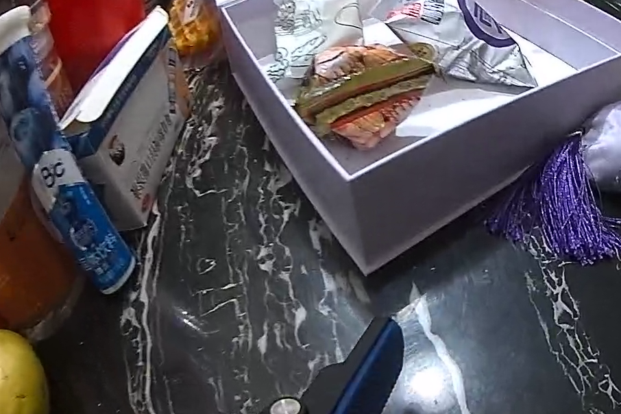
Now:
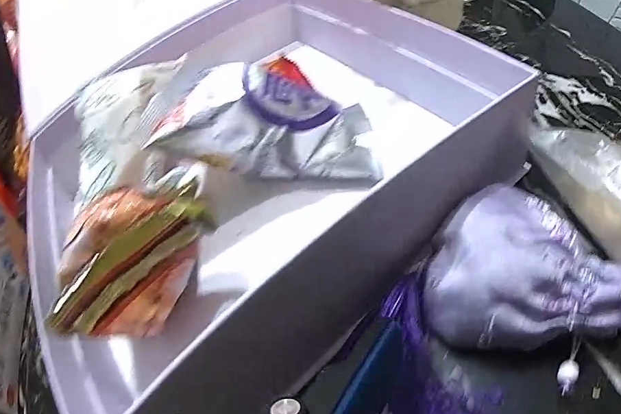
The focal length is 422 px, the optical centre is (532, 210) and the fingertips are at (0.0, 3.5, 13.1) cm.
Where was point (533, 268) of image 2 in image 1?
out of view
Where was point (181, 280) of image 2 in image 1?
[405, 113]
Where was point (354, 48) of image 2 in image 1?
[507, 9]
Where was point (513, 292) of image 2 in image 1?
out of view
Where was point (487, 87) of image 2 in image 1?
[617, 46]
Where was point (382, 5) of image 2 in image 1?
out of view
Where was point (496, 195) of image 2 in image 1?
out of view
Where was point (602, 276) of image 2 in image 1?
out of view
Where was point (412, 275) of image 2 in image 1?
[569, 141]
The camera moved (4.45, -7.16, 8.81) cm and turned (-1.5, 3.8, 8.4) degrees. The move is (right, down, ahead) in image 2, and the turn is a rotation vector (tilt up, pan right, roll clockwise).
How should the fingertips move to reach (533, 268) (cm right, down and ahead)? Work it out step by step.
Same point in image 1: out of view, so can't triangulate
Depth ≈ 13.7 cm
Right of the camera = (x − centre x) × depth ÷ focal length = (533 − 532) × 13.7 ÷ 422 = 0.0 cm
Down from the camera = (y − centre y) × depth ÷ focal length = (268 − 210) × 13.7 ÷ 422 = 1.9 cm
From the fingertips = (right, down, depth) − fingertips = (0.0, 1.9, 13.7) − (0.0, 3.5, 13.1) = (0.0, -1.6, 0.6) cm
Would the fingertips close on that exact spot? maybe
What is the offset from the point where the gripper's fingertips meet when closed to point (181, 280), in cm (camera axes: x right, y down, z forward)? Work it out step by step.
Same point in image 1: (405, 113)
Lens distortion: too large to triangulate
Depth ≈ 11.5 cm
Right of the camera ≈ -13.1 cm
Down from the camera ≈ 2.6 cm
From the fingertips = (right, down, depth) − fingertips = (-13.1, 2.6, 11.5) − (0.0, 3.5, 13.1) = (-13.1, -0.9, -1.6) cm
Would the fingertips close on that exact spot? no
